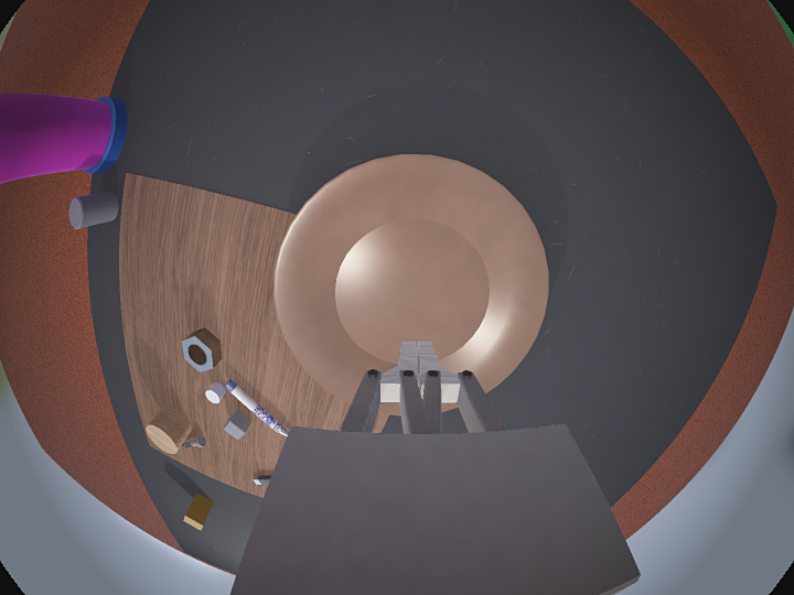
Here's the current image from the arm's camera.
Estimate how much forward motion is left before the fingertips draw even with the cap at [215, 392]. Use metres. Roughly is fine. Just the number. 0.08
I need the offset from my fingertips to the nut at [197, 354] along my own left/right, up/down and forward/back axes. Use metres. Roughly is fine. 0.23 to the left, 0.07 down and 0.09 forward
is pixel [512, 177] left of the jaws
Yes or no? No
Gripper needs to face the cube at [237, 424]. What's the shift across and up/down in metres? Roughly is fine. 0.19 to the left and 0.15 down
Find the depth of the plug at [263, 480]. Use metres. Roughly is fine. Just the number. 0.34
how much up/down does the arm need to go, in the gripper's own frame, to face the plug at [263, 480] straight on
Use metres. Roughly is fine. 0.28 down
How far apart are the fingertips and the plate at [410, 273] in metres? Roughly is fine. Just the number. 0.10
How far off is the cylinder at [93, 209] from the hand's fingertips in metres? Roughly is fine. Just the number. 0.34
